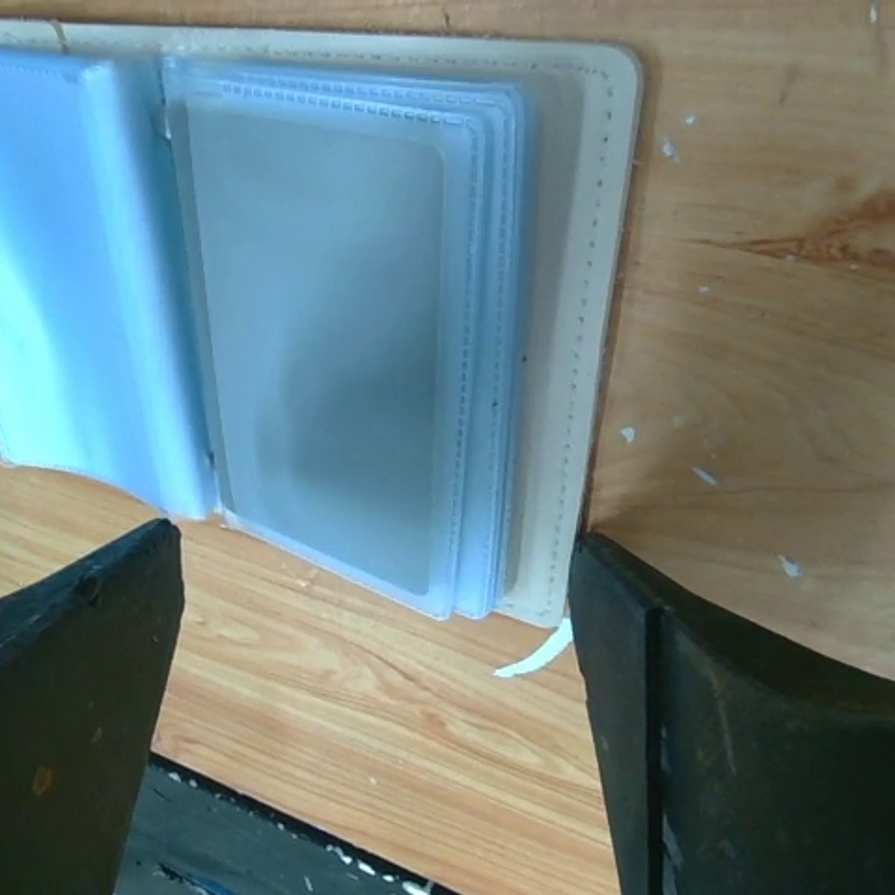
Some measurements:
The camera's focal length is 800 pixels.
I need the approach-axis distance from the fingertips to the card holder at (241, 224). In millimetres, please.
37 millimetres

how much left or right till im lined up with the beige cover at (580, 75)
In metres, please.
right 0.030 metres

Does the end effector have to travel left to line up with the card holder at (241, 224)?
yes

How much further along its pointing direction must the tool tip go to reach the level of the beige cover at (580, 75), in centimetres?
2.8 centimetres

